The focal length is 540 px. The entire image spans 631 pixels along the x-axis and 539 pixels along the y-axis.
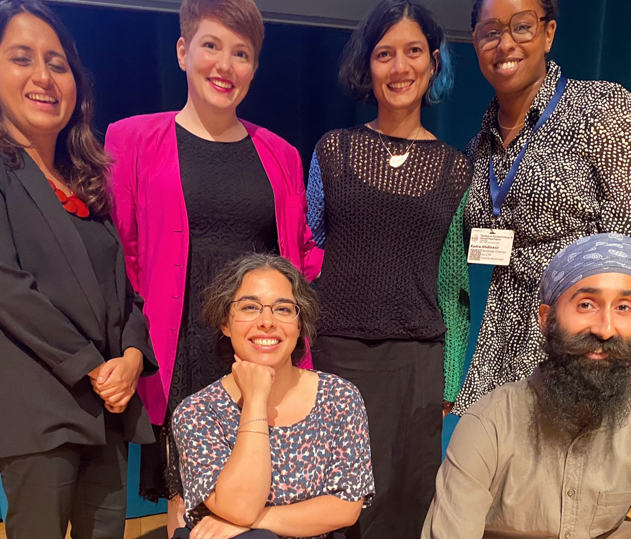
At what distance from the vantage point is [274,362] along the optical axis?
1.28 meters

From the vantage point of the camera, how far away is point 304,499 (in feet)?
4.06

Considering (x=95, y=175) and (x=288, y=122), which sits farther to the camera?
(x=288, y=122)

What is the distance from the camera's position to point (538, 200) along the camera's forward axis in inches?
60.1

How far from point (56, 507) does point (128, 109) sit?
4.90ft

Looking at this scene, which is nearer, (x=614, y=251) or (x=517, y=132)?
(x=614, y=251)

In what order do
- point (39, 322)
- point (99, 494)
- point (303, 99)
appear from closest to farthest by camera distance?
1. point (39, 322)
2. point (99, 494)
3. point (303, 99)

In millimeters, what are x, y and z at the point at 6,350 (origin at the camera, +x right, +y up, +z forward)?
(-664, -173, 1154)

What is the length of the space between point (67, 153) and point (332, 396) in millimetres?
908

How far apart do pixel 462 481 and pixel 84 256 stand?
998mm

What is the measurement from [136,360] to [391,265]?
2.50ft

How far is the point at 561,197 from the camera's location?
1497mm

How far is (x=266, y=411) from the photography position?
124 cm

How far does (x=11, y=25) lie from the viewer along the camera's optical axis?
1211mm

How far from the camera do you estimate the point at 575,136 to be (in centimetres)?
152

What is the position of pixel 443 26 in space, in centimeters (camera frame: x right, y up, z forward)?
(51, 96, 217)

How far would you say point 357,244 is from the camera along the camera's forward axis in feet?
5.35

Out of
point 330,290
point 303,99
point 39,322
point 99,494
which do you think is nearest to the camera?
point 39,322

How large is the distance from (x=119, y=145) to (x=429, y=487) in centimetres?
140

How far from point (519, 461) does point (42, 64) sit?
1.43 meters

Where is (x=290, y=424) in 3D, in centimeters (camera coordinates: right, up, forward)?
(-6, -37, 128)

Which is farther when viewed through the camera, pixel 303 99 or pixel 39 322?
pixel 303 99

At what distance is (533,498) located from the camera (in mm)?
1275
